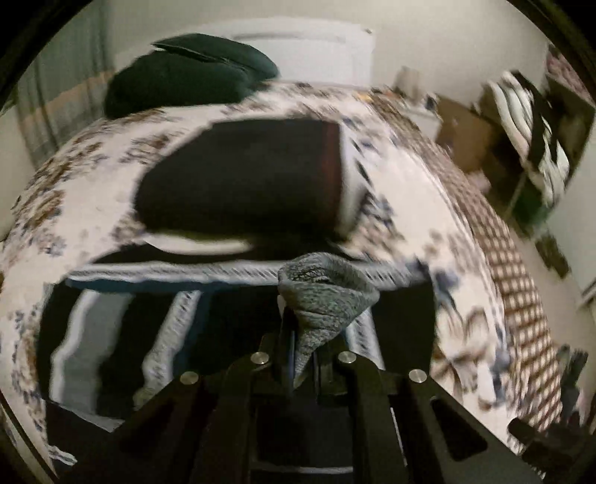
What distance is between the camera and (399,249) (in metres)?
0.294

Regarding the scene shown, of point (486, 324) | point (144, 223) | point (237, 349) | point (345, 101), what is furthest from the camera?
point (345, 101)

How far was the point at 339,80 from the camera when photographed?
1112 millimetres

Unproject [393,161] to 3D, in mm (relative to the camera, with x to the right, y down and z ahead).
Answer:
(215, -207, 460)

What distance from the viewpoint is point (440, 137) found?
47.15 inches

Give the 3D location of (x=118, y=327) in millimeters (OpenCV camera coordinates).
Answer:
(-193, 80, 177)

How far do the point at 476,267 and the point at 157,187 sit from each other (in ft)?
1.608

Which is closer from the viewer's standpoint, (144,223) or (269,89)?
(144,223)

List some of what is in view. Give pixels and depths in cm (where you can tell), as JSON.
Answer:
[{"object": "floral bedspread", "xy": [74, 178]}, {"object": "dark green pillow", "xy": [186, 71], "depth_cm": 61.6}]

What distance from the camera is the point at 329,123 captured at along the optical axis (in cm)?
36.4

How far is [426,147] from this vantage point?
0.547 m

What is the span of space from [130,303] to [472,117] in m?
1.734

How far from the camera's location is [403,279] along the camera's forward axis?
249 mm

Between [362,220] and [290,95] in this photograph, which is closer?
[362,220]

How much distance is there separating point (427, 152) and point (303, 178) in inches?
19.11

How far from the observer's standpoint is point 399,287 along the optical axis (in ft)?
0.778

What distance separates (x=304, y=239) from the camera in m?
0.267

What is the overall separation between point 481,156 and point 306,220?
1698 millimetres
